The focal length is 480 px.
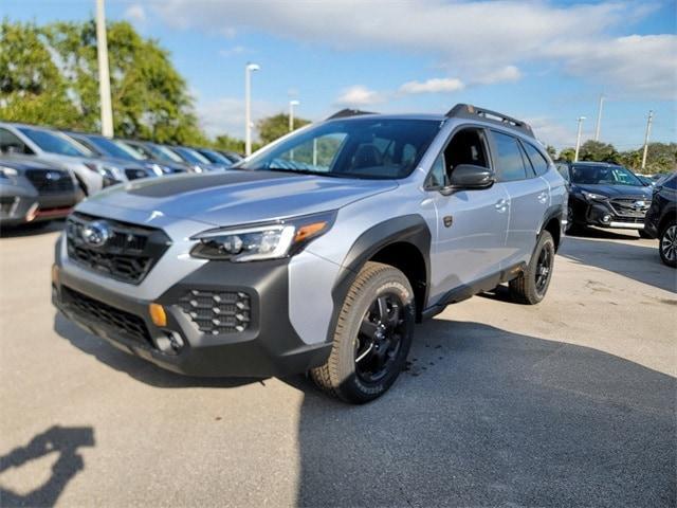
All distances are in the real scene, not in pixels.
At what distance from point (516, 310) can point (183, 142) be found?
93.2 ft

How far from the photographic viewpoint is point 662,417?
275 centimetres

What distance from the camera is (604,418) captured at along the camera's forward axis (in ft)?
8.94

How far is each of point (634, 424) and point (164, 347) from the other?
8.27 feet

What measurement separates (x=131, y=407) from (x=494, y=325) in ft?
9.71

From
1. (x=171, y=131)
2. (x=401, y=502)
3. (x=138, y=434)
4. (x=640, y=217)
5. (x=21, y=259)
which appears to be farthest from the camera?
(x=171, y=131)

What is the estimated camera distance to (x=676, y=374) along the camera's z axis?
336cm

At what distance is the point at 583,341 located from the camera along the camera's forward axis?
12.9 ft

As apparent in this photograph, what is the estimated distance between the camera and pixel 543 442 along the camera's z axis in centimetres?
245

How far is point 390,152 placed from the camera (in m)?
3.29

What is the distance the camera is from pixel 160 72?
27406 mm

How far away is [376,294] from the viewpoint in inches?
102

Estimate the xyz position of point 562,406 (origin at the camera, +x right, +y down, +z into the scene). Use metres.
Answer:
(1.31, 0.89, 2.83)

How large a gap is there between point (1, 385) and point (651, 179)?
581 inches

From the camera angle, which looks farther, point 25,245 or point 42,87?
point 42,87

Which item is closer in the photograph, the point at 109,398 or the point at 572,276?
the point at 109,398

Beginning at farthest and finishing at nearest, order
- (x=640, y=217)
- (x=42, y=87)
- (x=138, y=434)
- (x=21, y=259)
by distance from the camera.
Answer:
(x=42, y=87) → (x=640, y=217) → (x=21, y=259) → (x=138, y=434)

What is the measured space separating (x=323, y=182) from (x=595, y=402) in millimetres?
2085

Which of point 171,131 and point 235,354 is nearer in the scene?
point 235,354

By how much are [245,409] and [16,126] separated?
809cm

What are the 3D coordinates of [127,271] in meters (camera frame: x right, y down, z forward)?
(-1.01, 0.08, 2.32)

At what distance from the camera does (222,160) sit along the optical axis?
55.1 ft

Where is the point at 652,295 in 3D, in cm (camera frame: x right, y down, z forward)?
(361, 48, 557)
